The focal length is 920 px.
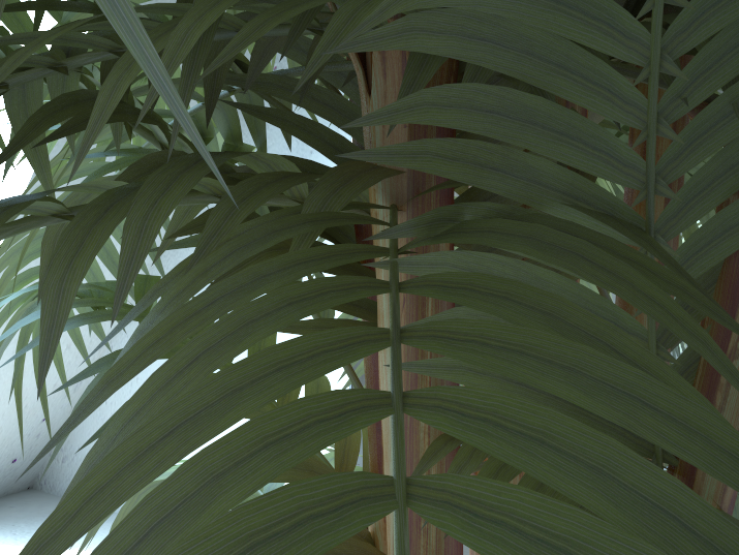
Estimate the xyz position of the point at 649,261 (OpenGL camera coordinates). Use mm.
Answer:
(70, 4, -235)

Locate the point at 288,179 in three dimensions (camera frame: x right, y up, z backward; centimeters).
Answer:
(-3, 3, -29)

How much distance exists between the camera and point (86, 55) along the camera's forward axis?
0.28 meters

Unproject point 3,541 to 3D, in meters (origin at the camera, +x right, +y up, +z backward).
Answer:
(-0.83, -0.60, -2.02)

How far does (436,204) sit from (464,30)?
0.09 meters

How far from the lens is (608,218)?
0.25 m

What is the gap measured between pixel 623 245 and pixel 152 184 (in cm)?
14

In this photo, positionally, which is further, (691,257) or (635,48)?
(691,257)

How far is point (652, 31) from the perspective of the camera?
22 centimetres

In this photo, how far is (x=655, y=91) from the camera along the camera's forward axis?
0.23 metres

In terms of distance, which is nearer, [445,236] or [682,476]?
[445,236]

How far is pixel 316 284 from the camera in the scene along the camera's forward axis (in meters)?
0.23

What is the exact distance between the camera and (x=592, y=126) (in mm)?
242

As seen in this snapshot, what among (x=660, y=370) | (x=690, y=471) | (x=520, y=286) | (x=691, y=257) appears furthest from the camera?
(x=690, y=471)

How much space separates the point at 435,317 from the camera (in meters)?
0.26

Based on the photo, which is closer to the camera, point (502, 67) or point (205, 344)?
point (205, 344)

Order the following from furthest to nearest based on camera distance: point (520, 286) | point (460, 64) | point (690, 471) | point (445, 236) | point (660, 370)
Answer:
point (460, 64) → point (690, 471) → point (445, 236) → point (520, 286) → point (660, 370)

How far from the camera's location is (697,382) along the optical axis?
0.28m

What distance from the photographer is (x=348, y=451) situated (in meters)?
0.43

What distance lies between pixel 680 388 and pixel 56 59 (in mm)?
208

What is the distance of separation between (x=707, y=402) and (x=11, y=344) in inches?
76.2

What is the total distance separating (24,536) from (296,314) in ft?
6.80

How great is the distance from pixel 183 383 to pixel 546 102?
0.38 ft
